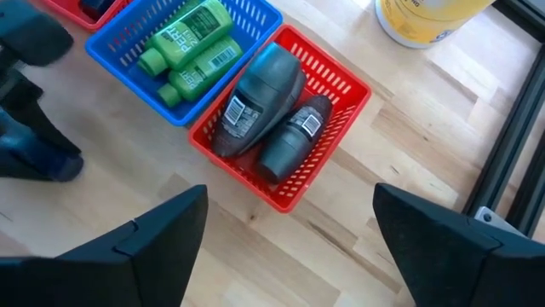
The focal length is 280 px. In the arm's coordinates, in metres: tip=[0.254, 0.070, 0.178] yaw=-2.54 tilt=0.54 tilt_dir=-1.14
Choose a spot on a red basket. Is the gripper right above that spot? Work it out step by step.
Red basket: at (334, 82)
Going straight down, the gripper lands at: (267, 199)
Offset right in the picture ≈ 0.073 m
Offset up in the picture ≈ 0.124 m
Picture right, in the arm's axes = (cos(yaw), sin(yaw)) = (cos(-2.54), sin(-2.54)) = (-0.824, -0.566)
Picture up, in the arm's axes = (-sin(yaw), cos(yaw)) = (0.566, -0.824)
Move = offset right × picture right + offset up × picture up = 0.073 × (-0.824, -0.566) + 0.124 × (0.566, -0.824) = (0.010, -0.143) m
Target = tip + move = (0.254, 0.070) + (0.010, -0.143) = (0.264, -0.073) m
Length of the move = √(0.010² + (-0.143)²) = 0.143 m
Lined up (within 0.02 m)? 0.143 ≥ 0.02, so no
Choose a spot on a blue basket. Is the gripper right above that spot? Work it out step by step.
Blue basket: at (114, 46)
Going straight down, the gripper lands at: (267, 199)
Offset right in the picture ≈ -0.147 m
Offset up in the picture ≈ 0.143 m
Picture right, in the arm's axes = (cos(yaw), sin(yaw)) = (cos(-2.54), sin(-2.54)) = (-0.824, -0.566)
Picture up, in the arm's axes = (-sin(yaw), cos(yaw)) = (0.566, -0.824)
Move = offset right × picture right + offset up × picture up = -0.147 × (-0.824, -0.566) + 0.143 × (0.566, -0.824) = (0.202, -0.035) m
Target = tip + move = (0.254, 0.070) + (0.202, -0.035) = (0.456, 0.035) m
Length of the move = √(0.202² + (-0.035)²) = 0.205 m
Lined up (within 0.02 m)? 0.205 ≥ 0.02, so no
